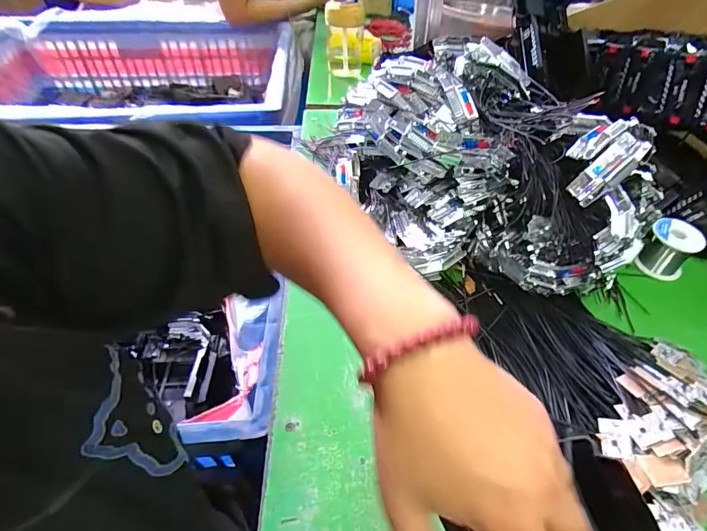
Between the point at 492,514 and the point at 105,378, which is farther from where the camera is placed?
the point at 105,378

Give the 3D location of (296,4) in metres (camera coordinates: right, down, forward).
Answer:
(-0.180, -0.840, 1.313)

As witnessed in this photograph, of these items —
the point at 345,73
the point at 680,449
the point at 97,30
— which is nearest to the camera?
the point at 680,449

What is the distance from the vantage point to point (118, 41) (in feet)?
4.888

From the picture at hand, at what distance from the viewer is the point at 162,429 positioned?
0.235 meters

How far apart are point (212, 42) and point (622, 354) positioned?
147.5 centimetres

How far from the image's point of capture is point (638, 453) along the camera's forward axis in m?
0.362

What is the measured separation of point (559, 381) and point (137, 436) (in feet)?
1.269

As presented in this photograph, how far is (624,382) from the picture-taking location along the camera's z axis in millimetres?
403

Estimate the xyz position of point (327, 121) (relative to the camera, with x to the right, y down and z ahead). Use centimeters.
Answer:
(-5.1, -29.1, 83.1)

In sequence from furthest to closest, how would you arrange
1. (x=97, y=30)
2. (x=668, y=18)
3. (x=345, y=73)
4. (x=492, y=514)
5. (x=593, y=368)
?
(x=97, y=30) → (x=345, y=73) → (x=668, y=18) → (x=593, y=368) → (x=492, y=514)

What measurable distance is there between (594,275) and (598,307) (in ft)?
0.230

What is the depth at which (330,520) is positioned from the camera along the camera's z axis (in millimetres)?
374

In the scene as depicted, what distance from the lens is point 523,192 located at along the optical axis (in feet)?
1.591

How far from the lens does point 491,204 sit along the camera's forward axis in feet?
1.738

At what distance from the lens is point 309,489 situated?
0.391 meters

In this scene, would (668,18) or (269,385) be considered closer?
(269,385)

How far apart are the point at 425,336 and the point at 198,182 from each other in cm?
15.7

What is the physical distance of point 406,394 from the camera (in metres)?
0.192

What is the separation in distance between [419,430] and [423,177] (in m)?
0.405

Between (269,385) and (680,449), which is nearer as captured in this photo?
(680,449)

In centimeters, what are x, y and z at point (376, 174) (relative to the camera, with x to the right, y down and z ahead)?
(3.5, -13.4, 60.0)

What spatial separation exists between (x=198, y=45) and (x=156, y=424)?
1.481 metres
